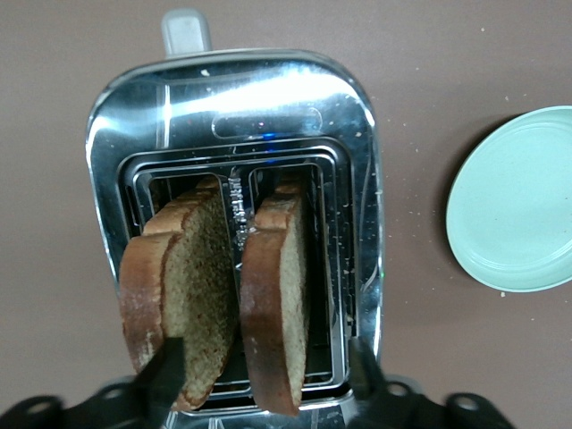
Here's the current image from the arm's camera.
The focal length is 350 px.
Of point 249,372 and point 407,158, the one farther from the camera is point 407,158.
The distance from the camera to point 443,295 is sixteen inches.
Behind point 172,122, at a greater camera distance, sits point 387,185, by eight inches.
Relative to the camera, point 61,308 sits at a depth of sixteen inches.
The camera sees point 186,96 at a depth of six inches.
